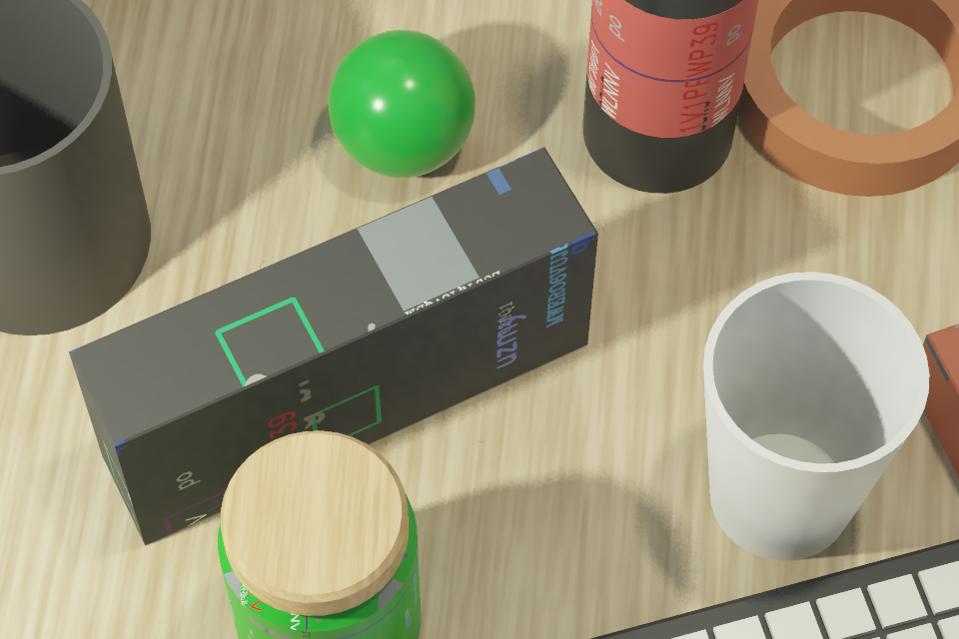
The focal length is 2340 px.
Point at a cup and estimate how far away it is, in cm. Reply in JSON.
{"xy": [805, 403], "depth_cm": 84.4}
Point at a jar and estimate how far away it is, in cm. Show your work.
Location: (320, 543)
Edges: (218, 535), (417, 535)
Apparent size = 417 - 218 = 199 px
Actual size ≈ 6.5 cm
Distance = focal length * actual size / apparent size = 2340 * 6.5 / 199 = 76.4 cm
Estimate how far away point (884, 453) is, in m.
0.753
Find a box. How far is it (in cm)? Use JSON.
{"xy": [343, 338], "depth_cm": 79.0}
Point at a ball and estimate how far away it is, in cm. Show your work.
Location: (402, 103)
Edges: (401, 30), (401, 177)
Apparent size = 177 - 30 = 147 px
Actual size ≈ 5.6 cm
Distance = focal length * actual size / apparent size = 2340 * 5.6 / 147 = 89.1 cm
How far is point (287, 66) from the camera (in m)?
0.945
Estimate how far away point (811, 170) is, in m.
0.910
